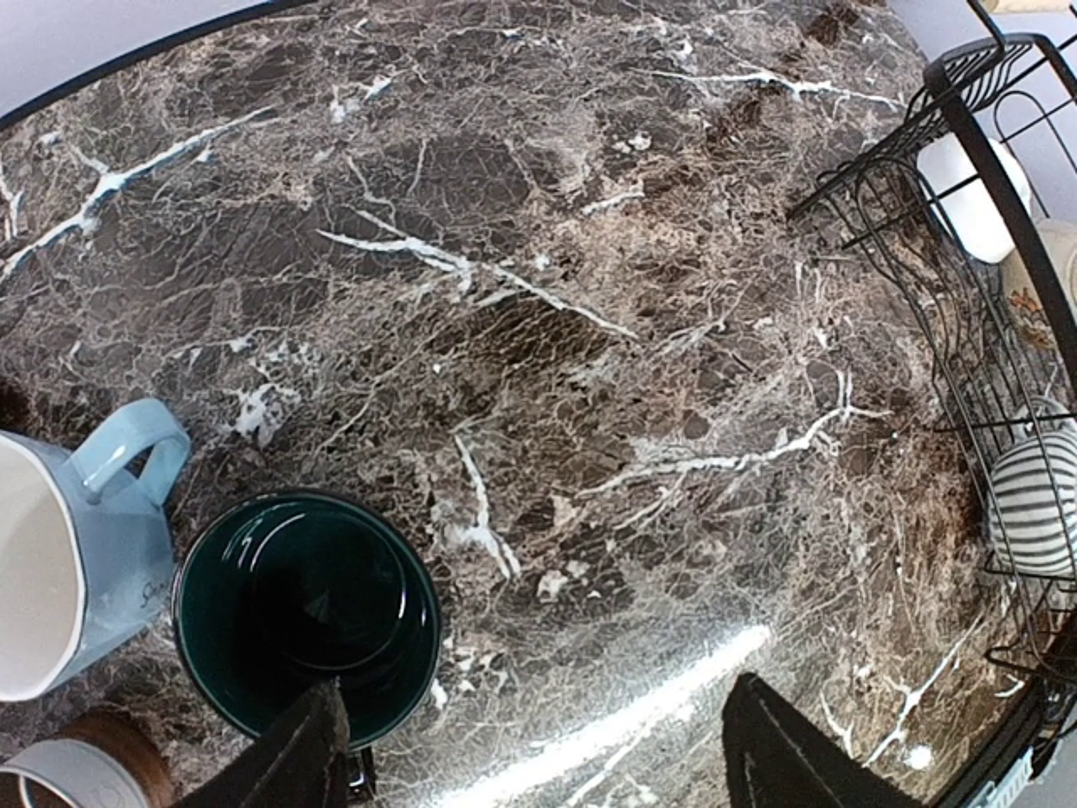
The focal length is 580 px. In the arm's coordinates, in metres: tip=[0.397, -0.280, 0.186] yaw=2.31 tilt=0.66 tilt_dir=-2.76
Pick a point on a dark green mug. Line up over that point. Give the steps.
Dark green mug: at (300, 593)
Where the gripper would land: (440, 594)
Offset right in the picture ≈ -0.063 m
Offset up in the picture ≈ 0.001 m
Picture right, in the arm's axes = (cos(yaw), sin(yaw)) = (cos(2.31), sin(2.31)) = (-0.674, 0.739)
Picture up, in the arm's axes = (-sin(yaw), cos(yaw)) = (-0.739, -0.674)
Move = offset right × picture right + offset up × picture up = -0.063 × (-0.674, 0.739) + 0.001 × (-0.739, -0.674) = (0.042, -0.047) m
Goal = tip + move = (0.397, -0.280) + (0.042, -0.047) = (0.439, -0.327) m
Length of the move = √(0.042² + (-0.047)²) = 0.063 m
Lined up before the move (within 0.02 m)? 0.063 ≥ 0.02, so no
